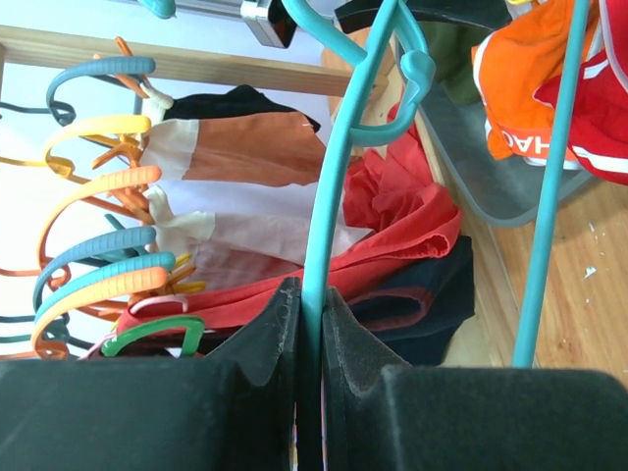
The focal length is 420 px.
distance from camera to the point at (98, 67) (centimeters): 36.6
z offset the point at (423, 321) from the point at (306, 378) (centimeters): 28.9
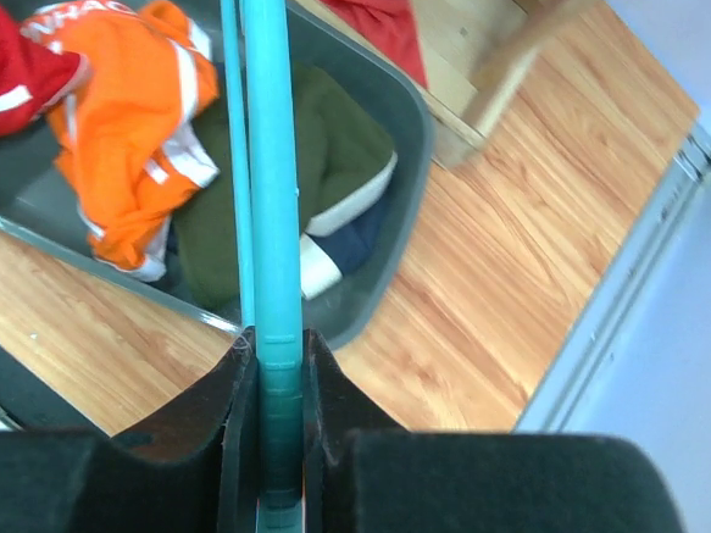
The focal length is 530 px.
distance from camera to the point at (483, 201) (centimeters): 53.5
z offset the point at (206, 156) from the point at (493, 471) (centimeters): 34.7
